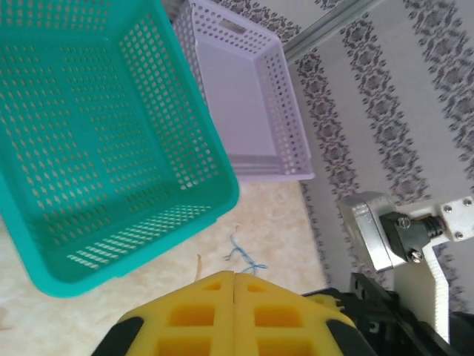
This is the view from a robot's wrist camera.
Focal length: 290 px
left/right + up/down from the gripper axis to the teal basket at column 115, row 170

Left: 16.6 cm and down: 9.4 cm

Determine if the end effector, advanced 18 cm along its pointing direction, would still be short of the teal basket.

Yes

